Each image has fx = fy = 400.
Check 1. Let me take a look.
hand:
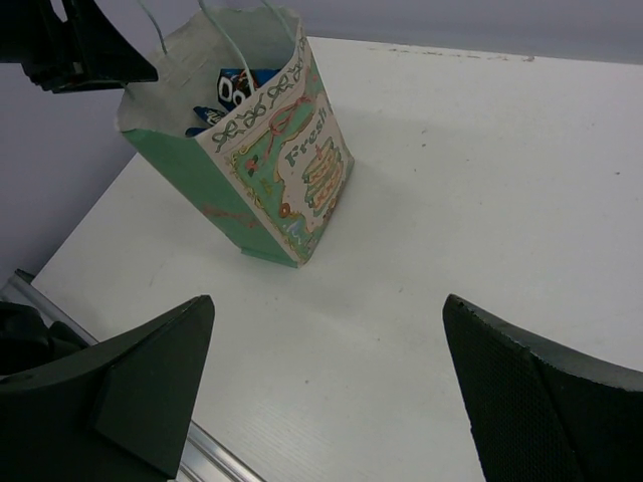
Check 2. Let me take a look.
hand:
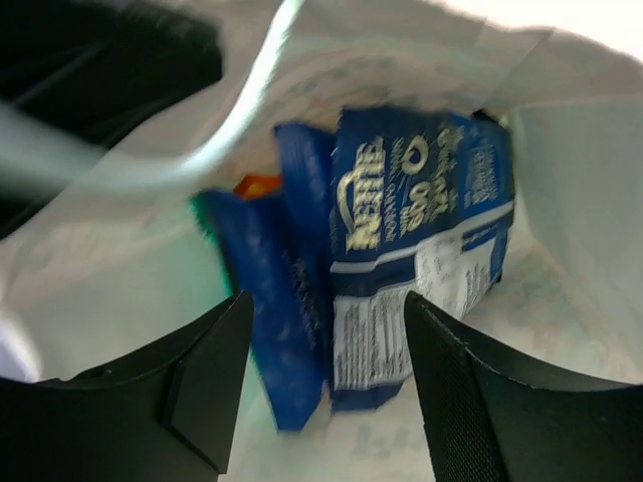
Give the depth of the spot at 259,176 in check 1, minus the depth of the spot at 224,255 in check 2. 9.1 in
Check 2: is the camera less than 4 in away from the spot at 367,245 no
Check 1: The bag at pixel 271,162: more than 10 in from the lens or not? yes
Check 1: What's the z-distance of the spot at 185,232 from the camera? approx. 26.2 in
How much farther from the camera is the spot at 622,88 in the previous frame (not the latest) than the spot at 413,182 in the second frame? 13.4 in
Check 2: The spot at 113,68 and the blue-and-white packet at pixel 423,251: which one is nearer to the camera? the spot at 113,68
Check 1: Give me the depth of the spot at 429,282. approx. 19.3 in
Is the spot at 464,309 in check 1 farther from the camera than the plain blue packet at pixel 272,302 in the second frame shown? no
